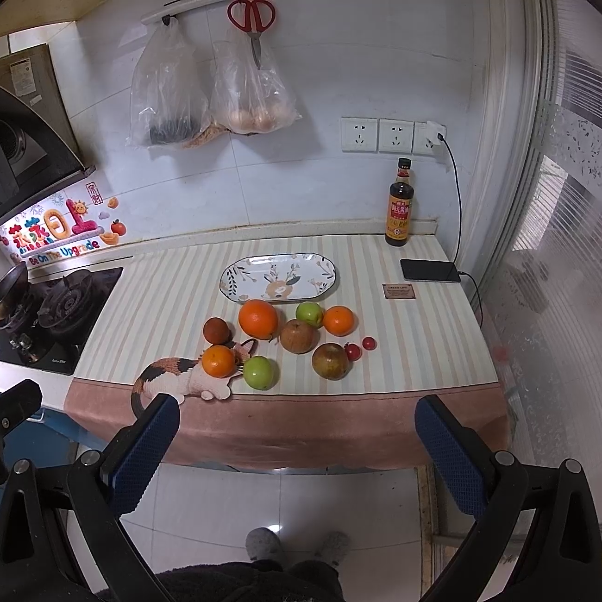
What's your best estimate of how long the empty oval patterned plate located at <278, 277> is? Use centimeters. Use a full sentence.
The object referred to as the empty oval patterned plate located at <278, 277> is roughly 28.7 centimeters long.
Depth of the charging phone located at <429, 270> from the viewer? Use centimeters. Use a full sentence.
The camera is separated from the charging phone located at <429, 270> by 66.1 centimeters.
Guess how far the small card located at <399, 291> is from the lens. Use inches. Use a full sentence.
The distance between the lens and the small card located at <399, 291> is 25.0 inches.
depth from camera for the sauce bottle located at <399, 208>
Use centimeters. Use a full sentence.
The sauce bottle located at <399, 208> is at a depth of 64.9 centimeters.
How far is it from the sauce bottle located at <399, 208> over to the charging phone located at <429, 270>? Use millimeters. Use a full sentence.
Going straight from the sauce bottle located at <399, 208> to the charging phone located at <429, 270> covers 172 millimeters.
